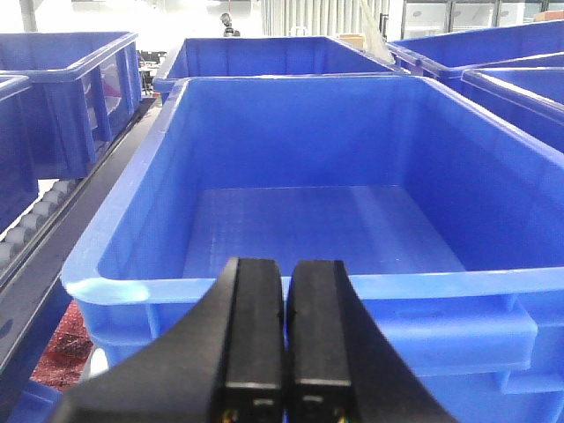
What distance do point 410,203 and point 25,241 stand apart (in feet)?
1.596

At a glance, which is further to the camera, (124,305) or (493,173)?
(493,173)

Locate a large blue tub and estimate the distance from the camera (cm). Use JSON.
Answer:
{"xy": [308, 231], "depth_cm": 53.0}

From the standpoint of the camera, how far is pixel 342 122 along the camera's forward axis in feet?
1.921

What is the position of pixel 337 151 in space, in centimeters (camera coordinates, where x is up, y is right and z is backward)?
(5.8, 9.2, -60.7)

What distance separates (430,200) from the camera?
0.534 metres

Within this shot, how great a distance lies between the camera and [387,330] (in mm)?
182

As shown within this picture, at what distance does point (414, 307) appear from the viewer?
176 mm

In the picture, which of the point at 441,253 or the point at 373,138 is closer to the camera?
the point at 441,253

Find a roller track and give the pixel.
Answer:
(26,231)

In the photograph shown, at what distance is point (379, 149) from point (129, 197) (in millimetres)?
424

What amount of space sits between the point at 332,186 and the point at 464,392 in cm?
44.5

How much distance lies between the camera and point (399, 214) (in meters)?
0.561

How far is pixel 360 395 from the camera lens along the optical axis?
6.9cm

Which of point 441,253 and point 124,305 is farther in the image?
point 441,253

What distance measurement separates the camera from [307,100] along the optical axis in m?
0.569

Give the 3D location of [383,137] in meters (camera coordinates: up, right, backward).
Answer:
(0.076, 0.153, -0.596)

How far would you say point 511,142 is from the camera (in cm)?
35.1

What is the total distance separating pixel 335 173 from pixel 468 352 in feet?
1.502
